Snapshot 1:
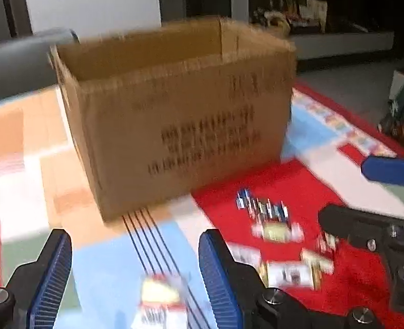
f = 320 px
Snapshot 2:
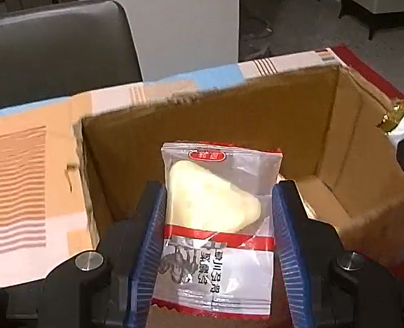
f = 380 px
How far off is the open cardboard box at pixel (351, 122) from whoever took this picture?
32.4 cm

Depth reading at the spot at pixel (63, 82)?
58.8 cm

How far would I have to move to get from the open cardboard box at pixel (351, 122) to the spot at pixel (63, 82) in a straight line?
46.4 cm

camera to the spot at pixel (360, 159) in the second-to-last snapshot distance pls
41.4 cm

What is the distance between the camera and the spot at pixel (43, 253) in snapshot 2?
36.0 cm

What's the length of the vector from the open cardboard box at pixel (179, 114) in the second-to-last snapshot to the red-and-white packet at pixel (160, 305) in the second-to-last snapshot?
16.2 cm

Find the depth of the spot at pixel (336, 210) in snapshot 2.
38.0 cm

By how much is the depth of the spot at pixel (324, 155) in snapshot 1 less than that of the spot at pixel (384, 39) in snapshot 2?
170.4 cm

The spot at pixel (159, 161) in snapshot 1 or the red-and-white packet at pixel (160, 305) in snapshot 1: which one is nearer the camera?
the red-and-white packet at pixel (160, 305) in snapshot 1

